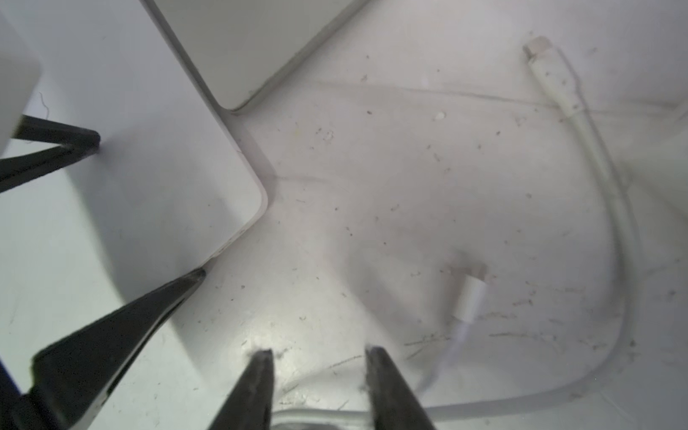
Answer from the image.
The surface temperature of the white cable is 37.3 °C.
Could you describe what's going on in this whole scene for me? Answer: White cabling with exposed connectors curves across a scuffed, whitish surface. Flat, pale slabs with rounded corners are at the upper left, and dark gripper-like fingers reach in from the left and bottom edges.
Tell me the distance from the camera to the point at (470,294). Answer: Looking through the camera, the point at (470,294) is about 13.1 centimetres away.
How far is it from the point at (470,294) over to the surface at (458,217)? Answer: The point at (470,294) and the surface at (458,217) are 3.2 centimetres apart.
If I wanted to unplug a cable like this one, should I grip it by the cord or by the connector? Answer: Connector
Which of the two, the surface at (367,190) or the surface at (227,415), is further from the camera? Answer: Measured from the camera, the farther of the surface at (367,190) and the surface at (227,415) is the surface at (367,190).
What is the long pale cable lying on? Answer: A scuffed white surface
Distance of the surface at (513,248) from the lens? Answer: The estimated depth of the surface at (513,248) from the camera is 13.0 centimetres.
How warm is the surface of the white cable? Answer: The surface of the white cable is at 37.3 °C.
